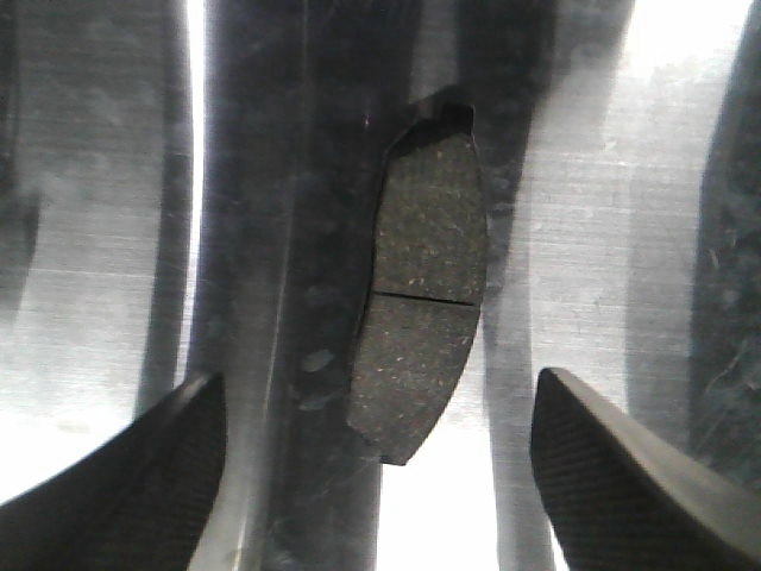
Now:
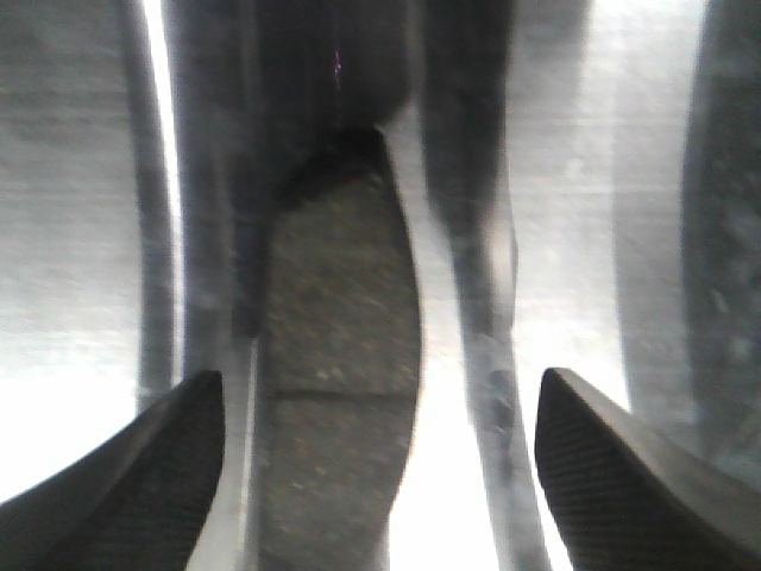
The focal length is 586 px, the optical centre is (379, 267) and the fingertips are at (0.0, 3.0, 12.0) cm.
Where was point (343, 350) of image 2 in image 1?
[429, 263]
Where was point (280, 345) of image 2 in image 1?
[383, 255]
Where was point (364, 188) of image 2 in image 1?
[461, 142]
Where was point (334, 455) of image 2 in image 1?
[410, 346]
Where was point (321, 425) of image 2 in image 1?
[404, 321]
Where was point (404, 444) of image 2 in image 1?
[466, 344]
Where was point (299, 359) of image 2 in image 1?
[395, 268]
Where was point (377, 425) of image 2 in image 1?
[446, 325]
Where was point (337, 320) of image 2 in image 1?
[427, 240]
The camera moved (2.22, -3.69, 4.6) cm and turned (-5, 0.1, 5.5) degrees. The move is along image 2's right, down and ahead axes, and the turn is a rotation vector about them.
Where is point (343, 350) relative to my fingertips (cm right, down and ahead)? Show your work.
In image 1: (429, 263)
Lens distortion: small
Corrected for the turn = (429, 263) rotated by (5, -0.1, -5.5) degrees = (425, 207)
Parallax in y = 207 − 350 = -143 px
Pixels from centre = 207 − 267 = -60 px
Depth = (focal length × move down − pixels from centre × move ahead) / parallax = (586 × (-3.69) − (-60) × 4.6) / (-143) = (-2162.34 − (-276)) / (-143) = -1886.34 / (-143) = 13.2 cm
Right of the camera = (x − centre x) × depth / focal length = (343 − 379) × 13.2 / 586 = -0.8 cm
Down from the camera = (y − centre y) × depth / focal length = (350 − 267) × 13.2 / 586 = 1.9 cm
From the fingertips = (right, down, depth) − fingertips = (-0.8, 1.9, 13.2) − (0.0, 3.0, 12.0) = (-0.8, -1.1, 1.2) cm
Between the fingers? maybe
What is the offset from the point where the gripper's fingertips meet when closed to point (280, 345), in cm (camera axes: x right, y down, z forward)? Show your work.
In image 1: (383, 255)
Lens distortion: small
Corrected for the turn = (383, 255) rotated by (5, -0.1, -5.5) degrees = (378, 203)
Parallax in y = 203 − 345 = -142 px
Pixels from centre = 203 − 267 = -64 px
Depth = (focal length × move down − pixels from centre × move ahead) / parallax = (586 × (-3.69) − (-64) × 4.6) / (-142) = (-2162.34 − (-294.4)) / (-142) = -1867.94 / (-142) = 13.2 cm
Right of the camera = (x − centre x) × depth / focal length = (280 − 379) × 13.2 / 586 = -2.2 cm
Down from the camera = (y − centre y) × depth / focal length = (345 − 267) × 13.2 / 586 = 1.8 cm
From the fingertips = (right, down, depth) − fingertips = (-2.2, 1.8, 13.2) − (0.0, 3.0, 12.0) = (-2.2, -1.2, 1.2) cm
Between the fingers? no
